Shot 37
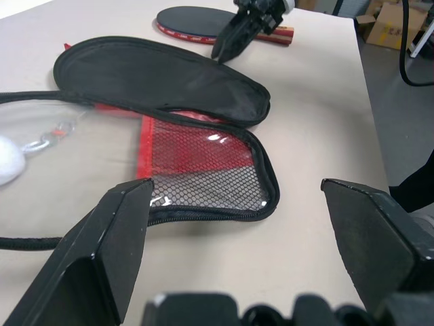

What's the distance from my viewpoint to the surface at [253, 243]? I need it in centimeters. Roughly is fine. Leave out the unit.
19
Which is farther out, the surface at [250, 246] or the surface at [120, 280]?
surface at [250, 246]
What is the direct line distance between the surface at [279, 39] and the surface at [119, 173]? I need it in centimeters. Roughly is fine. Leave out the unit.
38
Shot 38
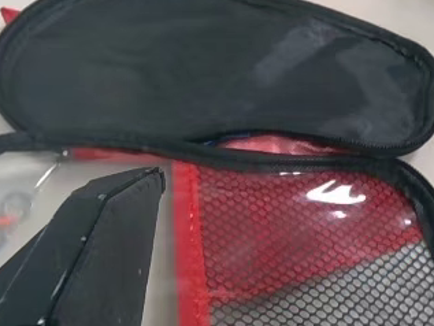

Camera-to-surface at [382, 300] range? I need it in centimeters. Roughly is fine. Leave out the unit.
20
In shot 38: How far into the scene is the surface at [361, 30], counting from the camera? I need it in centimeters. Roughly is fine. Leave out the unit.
32
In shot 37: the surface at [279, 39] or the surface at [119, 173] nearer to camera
surface at [119, 173]
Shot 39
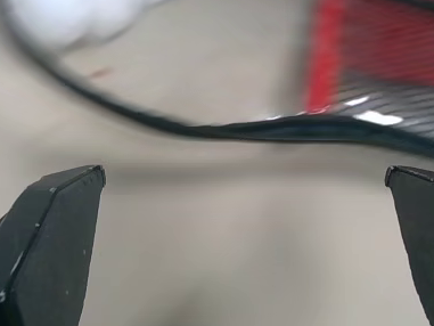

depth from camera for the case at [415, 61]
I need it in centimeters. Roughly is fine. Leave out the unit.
21
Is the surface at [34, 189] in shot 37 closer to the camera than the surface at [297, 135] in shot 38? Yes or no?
yes
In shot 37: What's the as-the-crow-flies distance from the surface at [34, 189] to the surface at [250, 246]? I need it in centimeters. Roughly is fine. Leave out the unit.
17
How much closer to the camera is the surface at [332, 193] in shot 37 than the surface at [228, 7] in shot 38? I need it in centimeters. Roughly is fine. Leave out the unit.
25
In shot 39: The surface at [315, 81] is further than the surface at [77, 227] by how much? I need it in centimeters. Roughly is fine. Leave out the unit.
10
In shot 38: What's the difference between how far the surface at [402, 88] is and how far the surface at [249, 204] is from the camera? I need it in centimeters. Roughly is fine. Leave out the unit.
5
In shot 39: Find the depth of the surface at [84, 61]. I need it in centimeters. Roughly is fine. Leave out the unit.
20
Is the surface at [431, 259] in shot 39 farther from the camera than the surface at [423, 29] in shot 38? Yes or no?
no
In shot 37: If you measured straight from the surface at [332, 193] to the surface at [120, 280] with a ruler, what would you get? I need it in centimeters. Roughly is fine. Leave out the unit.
8
